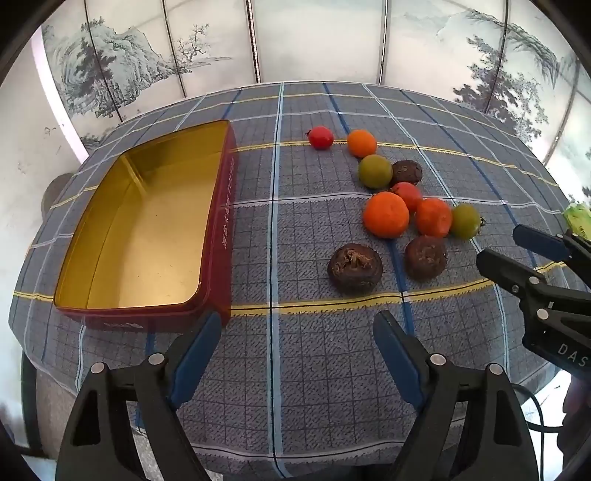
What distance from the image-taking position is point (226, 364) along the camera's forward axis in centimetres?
13.9

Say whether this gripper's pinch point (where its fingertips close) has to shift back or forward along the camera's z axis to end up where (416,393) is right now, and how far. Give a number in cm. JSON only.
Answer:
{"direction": "back", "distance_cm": 7.3}

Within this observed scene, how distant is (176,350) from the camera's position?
71 millimetres

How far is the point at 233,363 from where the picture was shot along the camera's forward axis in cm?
14.0

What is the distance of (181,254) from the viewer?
194 millimetres

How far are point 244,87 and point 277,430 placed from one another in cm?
66.5

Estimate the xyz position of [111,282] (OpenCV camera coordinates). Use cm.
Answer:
(-19.4, 3.4, 17.8)

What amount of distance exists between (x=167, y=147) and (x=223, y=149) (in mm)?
130

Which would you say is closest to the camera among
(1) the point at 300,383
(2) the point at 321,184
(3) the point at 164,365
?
(3) the point at 164,365

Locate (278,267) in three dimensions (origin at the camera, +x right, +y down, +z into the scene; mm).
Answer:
(-14, 14, 180)

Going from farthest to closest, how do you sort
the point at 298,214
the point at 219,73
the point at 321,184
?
the point at 219,73 > the point at 321,184 > the point at 298,214

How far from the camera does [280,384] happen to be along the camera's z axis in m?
0.13

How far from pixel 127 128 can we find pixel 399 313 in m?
0.73

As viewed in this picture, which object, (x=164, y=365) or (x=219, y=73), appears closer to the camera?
(x=164, y=365)

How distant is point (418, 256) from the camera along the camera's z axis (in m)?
0.16

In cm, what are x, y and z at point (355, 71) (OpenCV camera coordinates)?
(23.6, -70.7, 67.4)

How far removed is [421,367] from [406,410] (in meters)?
0.09

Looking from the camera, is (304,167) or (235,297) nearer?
(235,297)

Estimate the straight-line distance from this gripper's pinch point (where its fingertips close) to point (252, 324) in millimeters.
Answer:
44

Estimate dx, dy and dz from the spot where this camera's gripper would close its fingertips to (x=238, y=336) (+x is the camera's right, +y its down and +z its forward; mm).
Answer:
(-41, 27, 21)

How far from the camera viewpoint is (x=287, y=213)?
0.21m

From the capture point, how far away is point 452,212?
0.582 ft

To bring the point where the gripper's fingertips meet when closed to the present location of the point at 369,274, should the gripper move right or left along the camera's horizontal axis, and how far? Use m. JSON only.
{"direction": "right", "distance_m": 0.051}

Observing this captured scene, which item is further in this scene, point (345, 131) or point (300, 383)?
point (345, 131)

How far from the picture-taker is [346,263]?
0.15 m

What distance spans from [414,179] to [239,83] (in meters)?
0.92

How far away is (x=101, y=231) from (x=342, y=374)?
0.30 m
